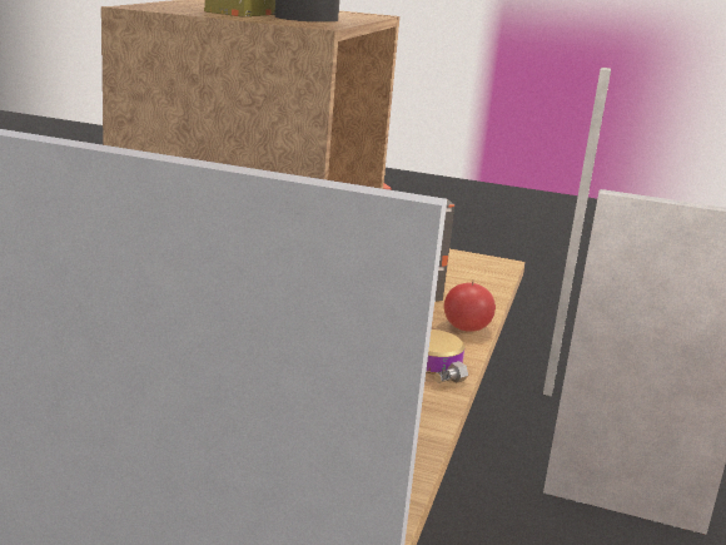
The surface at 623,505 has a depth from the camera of 255 centimetres.
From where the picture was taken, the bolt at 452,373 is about 126 centimetres away.
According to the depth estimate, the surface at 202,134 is 103 centimetres from the camera.
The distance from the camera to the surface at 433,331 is 134 centimetres.
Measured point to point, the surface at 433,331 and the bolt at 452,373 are 10 centimetres apart.
